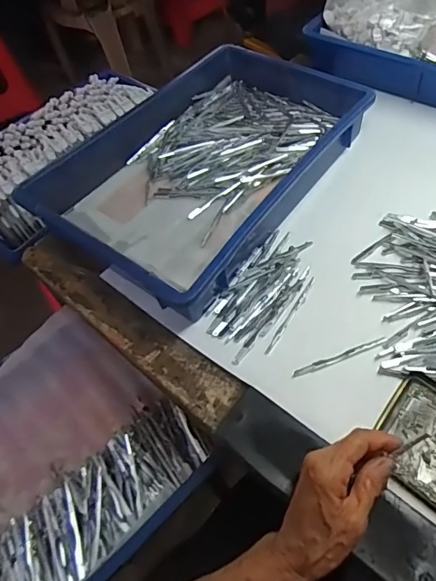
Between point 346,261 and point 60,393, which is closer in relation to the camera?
point 346,261

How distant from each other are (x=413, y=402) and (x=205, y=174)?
0.401 meters

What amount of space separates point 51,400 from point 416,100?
71.9 centimetres

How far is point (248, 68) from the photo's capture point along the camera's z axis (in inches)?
28.02

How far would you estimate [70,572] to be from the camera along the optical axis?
1.846 ft

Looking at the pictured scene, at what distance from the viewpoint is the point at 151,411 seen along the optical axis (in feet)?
2.085

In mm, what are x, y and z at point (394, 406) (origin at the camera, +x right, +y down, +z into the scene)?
(171, 110, 433)

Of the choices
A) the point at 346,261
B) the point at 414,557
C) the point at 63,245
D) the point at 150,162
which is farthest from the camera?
the point at 150,162

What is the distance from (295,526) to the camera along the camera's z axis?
35.5 centimetres

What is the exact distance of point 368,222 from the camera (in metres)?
0.562

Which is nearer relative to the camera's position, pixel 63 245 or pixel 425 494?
pixel 425 494

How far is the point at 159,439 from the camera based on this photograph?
0.611 meters

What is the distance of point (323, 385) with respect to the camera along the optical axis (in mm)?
454

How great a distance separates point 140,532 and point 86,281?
0.921 feet

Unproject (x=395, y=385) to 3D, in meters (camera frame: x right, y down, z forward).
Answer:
(0.177, 0.092, 0.443)

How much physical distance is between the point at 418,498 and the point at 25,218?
2.242ft

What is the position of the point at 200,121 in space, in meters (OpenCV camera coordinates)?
(-0.028, -0.273, 0.697)

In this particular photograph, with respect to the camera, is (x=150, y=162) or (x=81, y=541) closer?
(x=81, y=541)

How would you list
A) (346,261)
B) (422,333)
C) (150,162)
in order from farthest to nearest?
(150,162) → (346,261) → (422,333)

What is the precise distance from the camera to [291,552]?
349 millimetres

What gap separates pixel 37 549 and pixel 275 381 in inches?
13.46

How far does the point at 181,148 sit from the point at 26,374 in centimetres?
37.6

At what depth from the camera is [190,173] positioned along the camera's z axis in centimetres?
64.0
